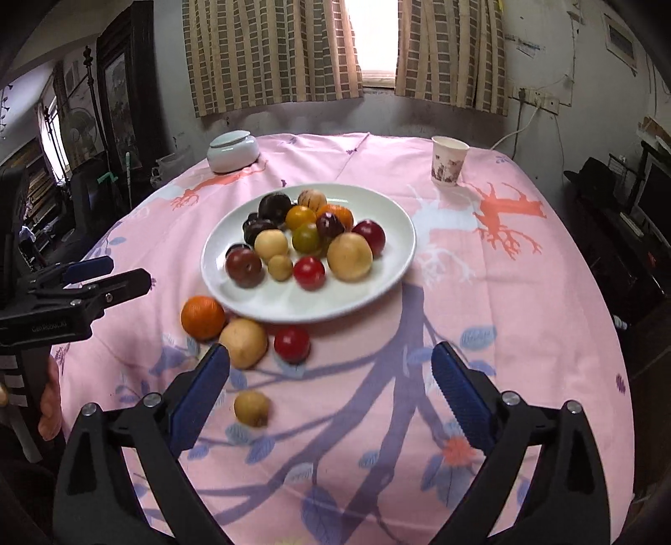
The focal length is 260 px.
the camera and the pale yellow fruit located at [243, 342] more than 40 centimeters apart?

no

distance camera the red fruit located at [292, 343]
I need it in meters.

about 0.203 meters

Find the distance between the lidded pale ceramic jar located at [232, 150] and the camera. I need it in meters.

about 0.536 meters

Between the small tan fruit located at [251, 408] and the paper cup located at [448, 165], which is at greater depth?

the paper cup

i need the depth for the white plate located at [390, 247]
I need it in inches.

about 11.7 inches

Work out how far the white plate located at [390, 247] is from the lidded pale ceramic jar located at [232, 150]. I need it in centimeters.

about 47.0 centimeters

